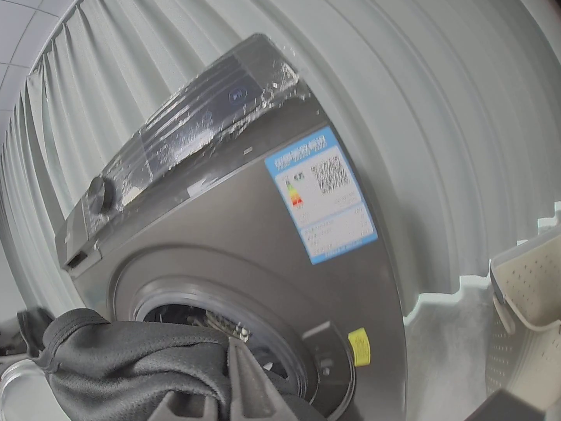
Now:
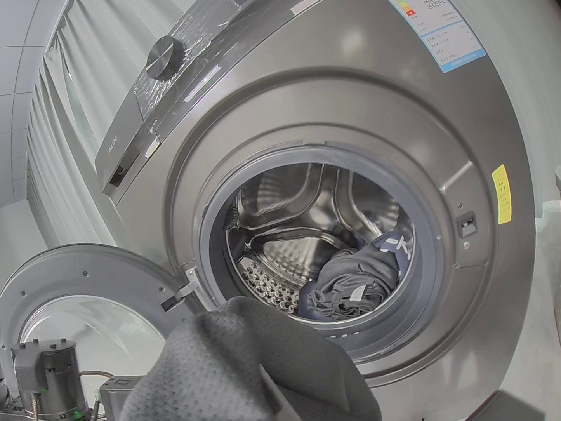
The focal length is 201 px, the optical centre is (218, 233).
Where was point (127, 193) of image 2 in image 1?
[81, 277]
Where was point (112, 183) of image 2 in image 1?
[70, 265]
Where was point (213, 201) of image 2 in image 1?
[140, 309]
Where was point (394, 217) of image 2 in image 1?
hidden
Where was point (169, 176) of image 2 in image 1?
[110, 282]
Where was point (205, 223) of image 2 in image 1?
[137, 322]
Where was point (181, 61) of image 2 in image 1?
[113, 200]
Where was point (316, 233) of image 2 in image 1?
hidden
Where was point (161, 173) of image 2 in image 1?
[104, 277]
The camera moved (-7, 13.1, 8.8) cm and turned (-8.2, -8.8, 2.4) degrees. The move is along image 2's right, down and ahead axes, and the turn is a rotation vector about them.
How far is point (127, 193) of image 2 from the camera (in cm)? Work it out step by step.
Same point in image 1: (81, 277)
Lens distortion: too large to triangulate
Depth ≈ 36.2 cm
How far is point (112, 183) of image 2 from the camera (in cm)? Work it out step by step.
Same point in image 1: (70, 265)
Lens distortion: too large to triangulate
Depth ≈ 36.8 cm
